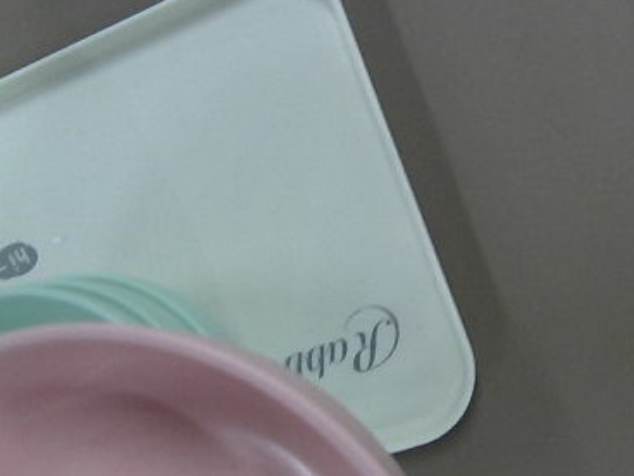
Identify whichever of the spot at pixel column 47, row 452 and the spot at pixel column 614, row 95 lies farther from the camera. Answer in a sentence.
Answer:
From the camera's viewpoint, the farther of the spot at pixel column 47, row 452 and the spot at pixel column 614, row 95 is the spot at pixel column 614, row 95.
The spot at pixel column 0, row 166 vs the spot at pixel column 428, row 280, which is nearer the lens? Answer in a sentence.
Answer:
For the spot at pixel column 0, row 166 versus the spot at pixel column 428, row 280, closer to the camera is the spot at pixel column 428, row 280.
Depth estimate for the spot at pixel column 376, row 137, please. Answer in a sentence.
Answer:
The spot at pixel column 376, row 137 is at a depth of 34.5 centimetres.
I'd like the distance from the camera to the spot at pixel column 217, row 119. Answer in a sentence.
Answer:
Relative to the camera, the spot at pixel column 217, row 119 sits at a depth of 36.7 centimetres.
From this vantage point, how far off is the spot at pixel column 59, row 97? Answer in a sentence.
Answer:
The spot at pixel column 59, row 97 lies at roughly 39.2 centimetres from the camera.
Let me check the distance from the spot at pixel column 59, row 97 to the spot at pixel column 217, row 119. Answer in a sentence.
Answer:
The spot at pixel column 59, row 97 and the spot at pixel column 217, row 119 are 8.2 centimetres apart.
